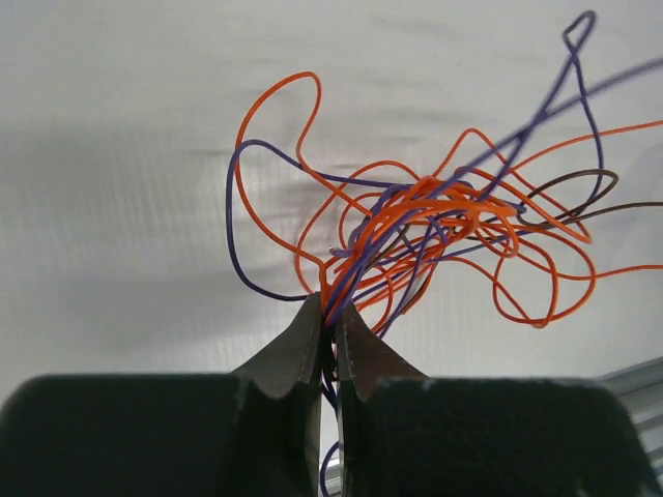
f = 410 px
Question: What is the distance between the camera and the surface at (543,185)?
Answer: Roughly 25.0 centimetres from the viewpoint.

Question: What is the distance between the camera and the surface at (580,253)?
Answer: Roughly 26.8 centimetres from the viewpoint.

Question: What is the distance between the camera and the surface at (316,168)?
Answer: Roughly 20.2 centimetres from the viewpoint.

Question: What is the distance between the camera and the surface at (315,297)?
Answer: Roughly 13.6 centimetres from the viewpoint.

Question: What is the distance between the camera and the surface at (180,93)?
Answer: Roughly 17.8 centimetres from the viewpoint.

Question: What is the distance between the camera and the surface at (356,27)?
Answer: Roughly 20.2 centimetres from the viewpoint.

